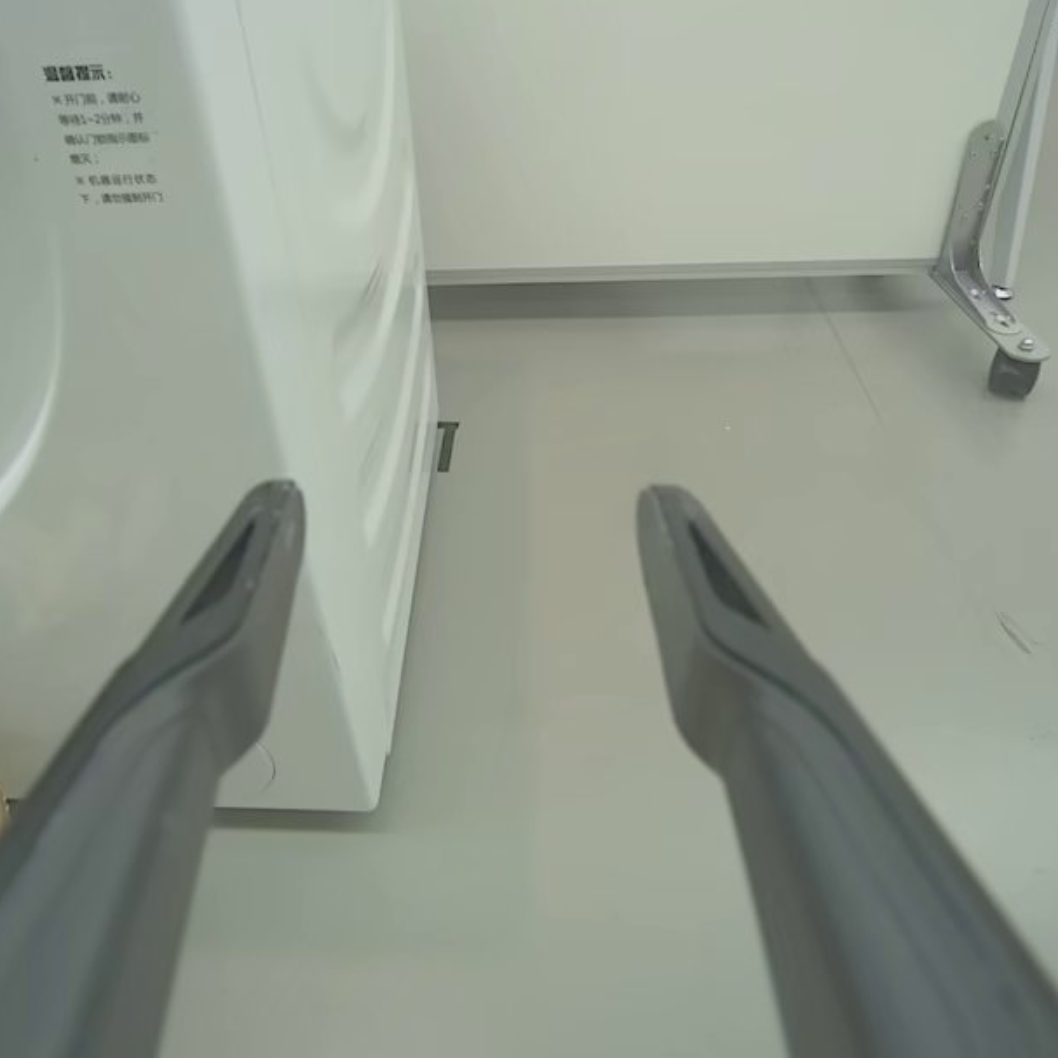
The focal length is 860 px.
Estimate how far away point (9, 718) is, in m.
0.470
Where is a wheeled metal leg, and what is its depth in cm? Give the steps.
Position in the image: (961, 276)
Edges: (960, 169), (1006, 396)
Size in the image = √((1006 - 960)² + (396 - 169)²) = 232 px
True size ≈ 24.3 cm
Distance from the camera = focal length · true size / size in the image = 860 · 24.3 / 232 = 90.1 cm
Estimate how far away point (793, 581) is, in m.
0.676
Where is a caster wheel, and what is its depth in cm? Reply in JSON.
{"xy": [1015, 372], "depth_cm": 83.0}
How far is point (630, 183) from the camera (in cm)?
89.8
